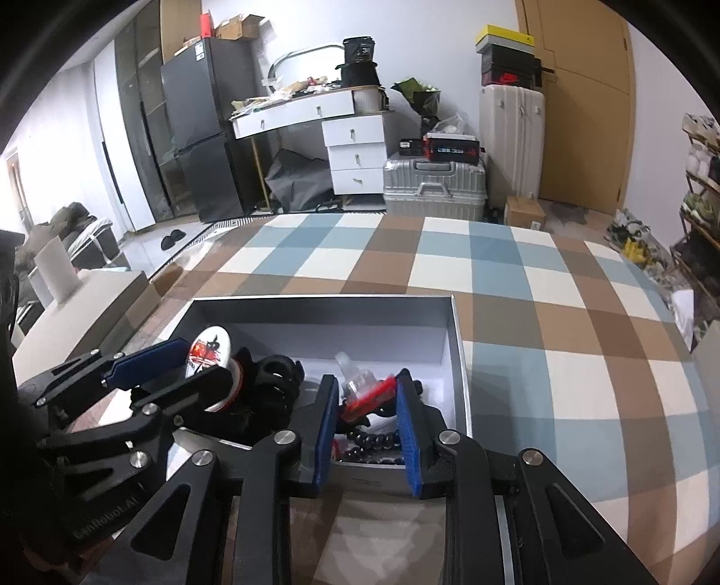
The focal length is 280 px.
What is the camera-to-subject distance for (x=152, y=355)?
123mm

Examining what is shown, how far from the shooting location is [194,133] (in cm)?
131.3

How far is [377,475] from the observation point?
0.329 ft

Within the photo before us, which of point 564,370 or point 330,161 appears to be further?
point 330,161

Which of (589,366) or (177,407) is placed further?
(589,366)

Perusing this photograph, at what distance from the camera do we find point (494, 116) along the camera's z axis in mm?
959

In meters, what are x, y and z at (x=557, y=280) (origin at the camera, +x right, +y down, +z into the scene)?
(0.210, -0.035, 0.255)

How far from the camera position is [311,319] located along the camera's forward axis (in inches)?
6.92

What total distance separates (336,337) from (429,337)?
0.199 feet

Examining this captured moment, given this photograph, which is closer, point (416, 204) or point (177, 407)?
point (177, 407)

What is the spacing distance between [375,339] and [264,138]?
6.807 ft

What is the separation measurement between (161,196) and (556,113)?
124.43 inches

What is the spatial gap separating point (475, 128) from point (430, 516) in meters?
1.872

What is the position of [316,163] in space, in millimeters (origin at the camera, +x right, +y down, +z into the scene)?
(-355, -1023, 1689)

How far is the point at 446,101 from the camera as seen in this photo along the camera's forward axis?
50.71 inches

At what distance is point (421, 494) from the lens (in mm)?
64

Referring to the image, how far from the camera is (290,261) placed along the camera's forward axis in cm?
32.9

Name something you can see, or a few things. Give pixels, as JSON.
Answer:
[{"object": "black coiled hair tie", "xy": [276, 374]}, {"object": "black bead bracelet", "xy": [369, 439]}, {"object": "pale block", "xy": [85, 306]}]
